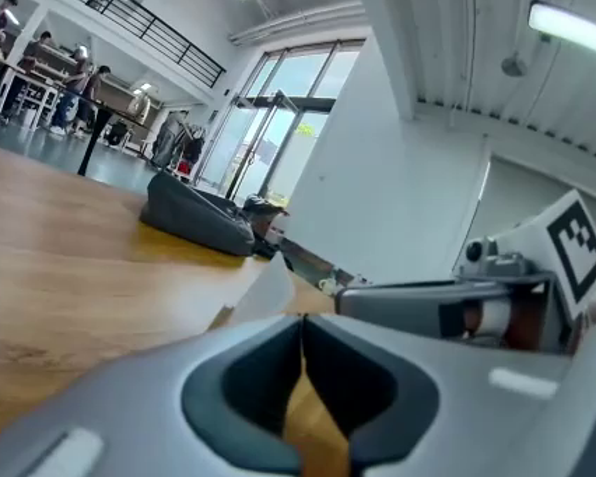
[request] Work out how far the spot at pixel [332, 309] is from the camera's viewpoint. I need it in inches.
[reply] About 20.3 in from the camera.
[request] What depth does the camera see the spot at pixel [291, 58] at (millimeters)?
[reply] About 4102 mm.
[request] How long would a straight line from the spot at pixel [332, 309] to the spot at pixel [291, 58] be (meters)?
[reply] About 5.830 m apart.
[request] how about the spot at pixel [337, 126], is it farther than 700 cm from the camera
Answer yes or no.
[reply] No
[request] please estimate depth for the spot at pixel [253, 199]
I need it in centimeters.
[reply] It's about 317.9 cm away.
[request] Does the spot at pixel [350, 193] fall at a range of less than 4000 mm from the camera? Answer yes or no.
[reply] Yes
